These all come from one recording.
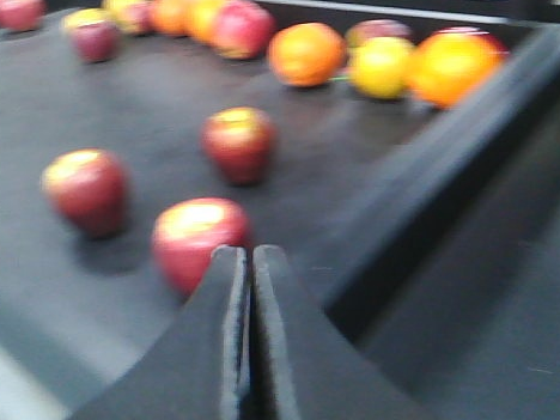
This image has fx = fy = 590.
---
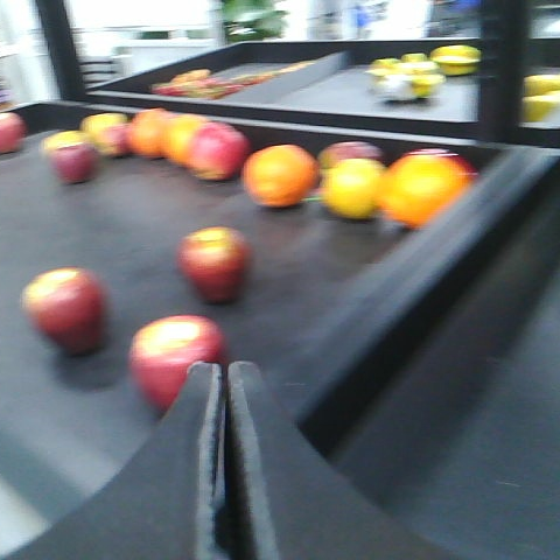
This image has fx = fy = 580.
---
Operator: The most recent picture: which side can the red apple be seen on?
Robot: Left
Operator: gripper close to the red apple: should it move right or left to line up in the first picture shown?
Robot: Left
